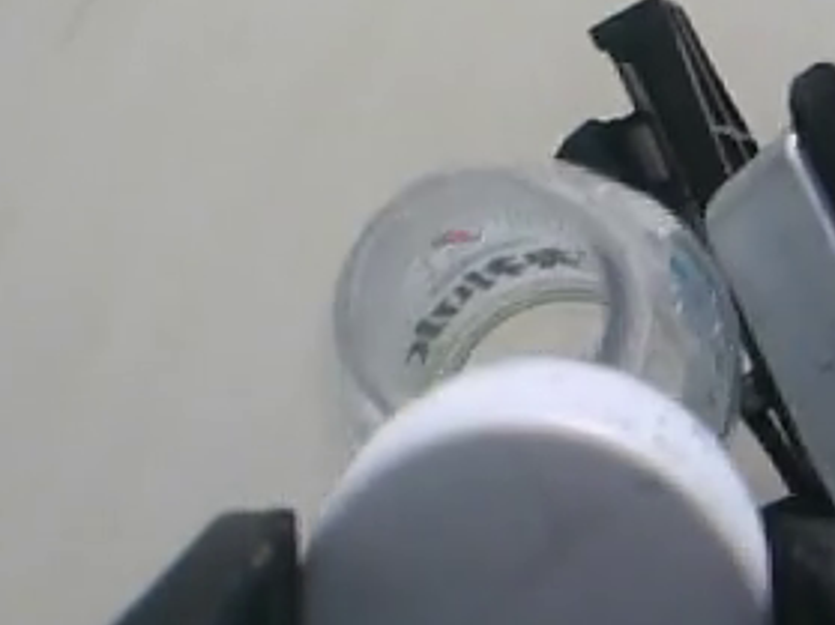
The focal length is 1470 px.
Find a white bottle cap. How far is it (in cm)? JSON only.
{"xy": [534, 557], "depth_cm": 11.0}
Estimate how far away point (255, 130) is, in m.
0.466
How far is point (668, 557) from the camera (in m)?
0.109
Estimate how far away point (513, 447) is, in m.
0.110
